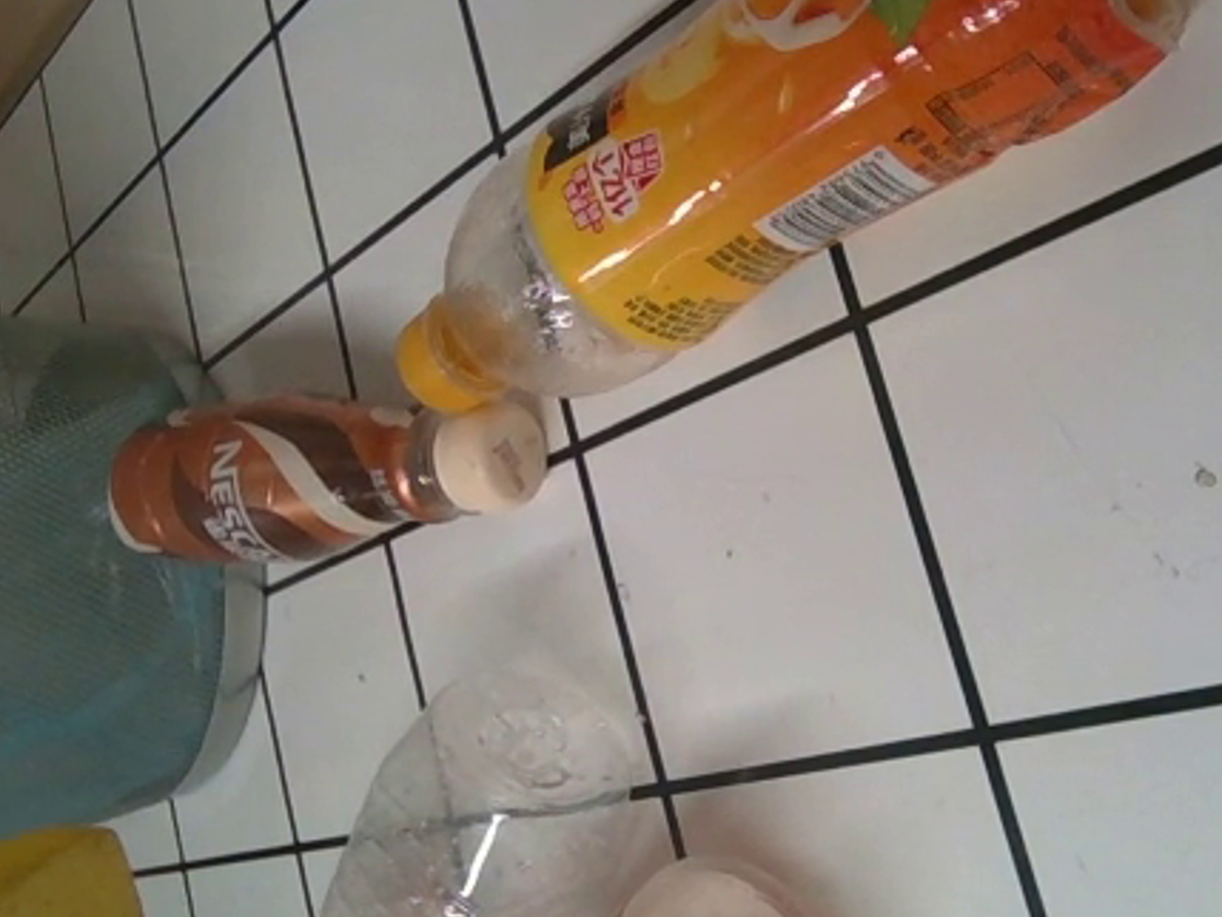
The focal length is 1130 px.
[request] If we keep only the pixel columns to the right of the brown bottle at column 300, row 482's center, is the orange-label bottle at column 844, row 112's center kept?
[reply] yes
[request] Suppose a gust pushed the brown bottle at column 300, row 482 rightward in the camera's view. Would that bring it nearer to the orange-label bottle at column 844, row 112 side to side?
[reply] yes
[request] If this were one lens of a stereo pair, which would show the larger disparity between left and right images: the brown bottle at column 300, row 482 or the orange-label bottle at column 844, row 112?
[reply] the orange-label bottle
